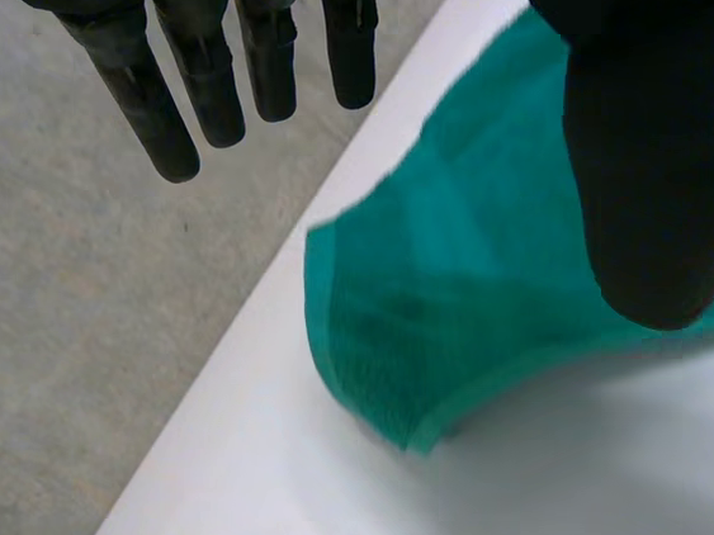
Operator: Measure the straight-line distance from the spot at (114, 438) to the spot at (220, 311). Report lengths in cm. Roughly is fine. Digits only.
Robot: 16
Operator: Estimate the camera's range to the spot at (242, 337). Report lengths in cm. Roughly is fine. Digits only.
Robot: 49
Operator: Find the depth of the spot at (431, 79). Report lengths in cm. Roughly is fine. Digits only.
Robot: 52
